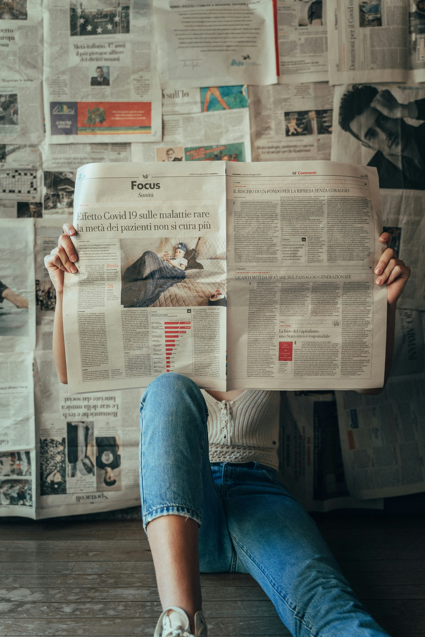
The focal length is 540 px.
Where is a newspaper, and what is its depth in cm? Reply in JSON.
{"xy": [257, 266], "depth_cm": 114.5}
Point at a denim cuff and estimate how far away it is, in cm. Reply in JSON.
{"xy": [171, 512], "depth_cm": 92.5}
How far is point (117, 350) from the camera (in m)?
1.140
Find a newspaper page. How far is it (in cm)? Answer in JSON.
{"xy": [304, 276], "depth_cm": 114.8}
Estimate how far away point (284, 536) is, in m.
1.060
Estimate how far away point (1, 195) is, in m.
1.448
